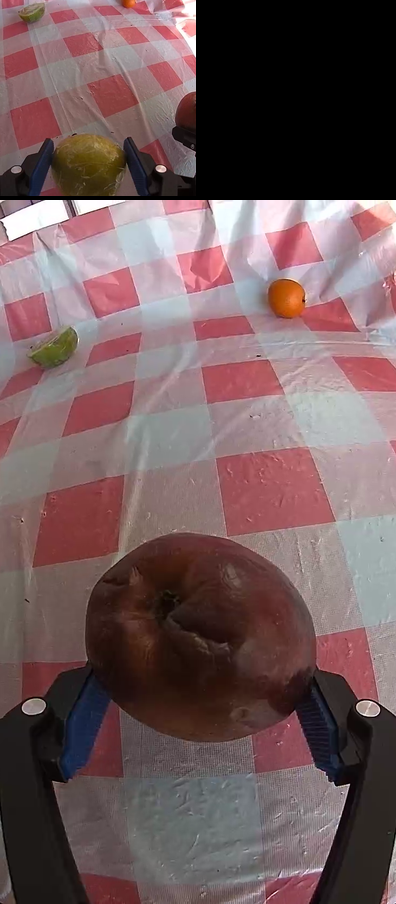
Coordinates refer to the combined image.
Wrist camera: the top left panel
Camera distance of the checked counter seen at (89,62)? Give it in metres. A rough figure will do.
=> About 0.23 metres.
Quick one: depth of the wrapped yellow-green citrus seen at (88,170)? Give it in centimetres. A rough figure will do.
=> 8 centimetres, roughly.
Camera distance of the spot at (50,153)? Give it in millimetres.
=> I'd estimate 96 millimetres.
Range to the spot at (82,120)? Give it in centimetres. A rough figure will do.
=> Depth: 18 centimetres.
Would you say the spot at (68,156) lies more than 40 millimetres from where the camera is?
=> yes
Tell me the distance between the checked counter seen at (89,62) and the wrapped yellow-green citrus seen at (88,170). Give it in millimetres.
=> Best guess: 179 millimetres.
